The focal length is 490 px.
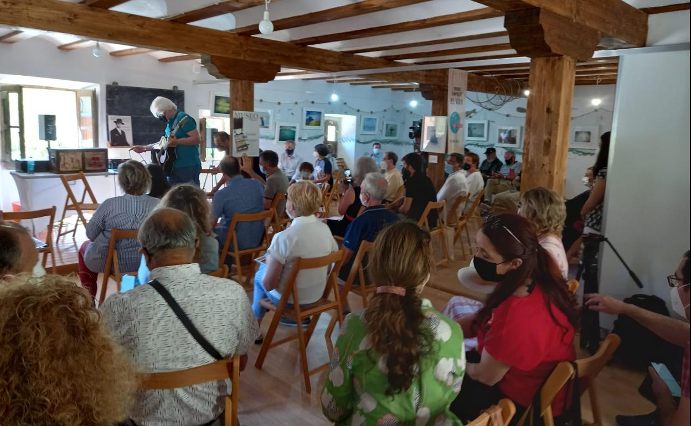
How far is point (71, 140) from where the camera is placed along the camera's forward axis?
827 centimetres

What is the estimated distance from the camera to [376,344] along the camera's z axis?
1.40 metres

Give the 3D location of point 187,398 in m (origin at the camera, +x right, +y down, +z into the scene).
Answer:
(-0.52, 0.62, 1.64)

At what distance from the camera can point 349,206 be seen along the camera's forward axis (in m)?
4.44

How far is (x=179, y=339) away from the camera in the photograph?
158 centimetres

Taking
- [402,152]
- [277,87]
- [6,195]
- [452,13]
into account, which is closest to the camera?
[452,13]

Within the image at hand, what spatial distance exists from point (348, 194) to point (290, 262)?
168 centimetres

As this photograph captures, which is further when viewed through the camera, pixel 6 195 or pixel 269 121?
pixel 269 121

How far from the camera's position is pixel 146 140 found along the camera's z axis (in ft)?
28.3

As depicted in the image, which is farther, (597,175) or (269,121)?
(269,121)

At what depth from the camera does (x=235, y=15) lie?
15.9 feet

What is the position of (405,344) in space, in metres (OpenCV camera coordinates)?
(0.17, 0.37, 1.39)

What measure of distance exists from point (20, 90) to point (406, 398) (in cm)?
832

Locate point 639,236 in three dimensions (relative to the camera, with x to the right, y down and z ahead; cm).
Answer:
(131, 11, 221)

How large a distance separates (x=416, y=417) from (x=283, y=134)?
368 inches

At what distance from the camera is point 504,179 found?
358 inches

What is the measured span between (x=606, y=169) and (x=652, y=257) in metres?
1.37

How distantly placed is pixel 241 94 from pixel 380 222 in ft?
9.24

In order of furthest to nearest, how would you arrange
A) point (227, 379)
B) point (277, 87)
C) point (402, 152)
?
point (402, 152)
point (277, 87)
point (227, 379)

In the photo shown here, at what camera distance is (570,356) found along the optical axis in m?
1.98

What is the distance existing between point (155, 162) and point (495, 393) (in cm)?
554

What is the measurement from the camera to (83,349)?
3.24 ft

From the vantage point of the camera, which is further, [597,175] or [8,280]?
[597,175]
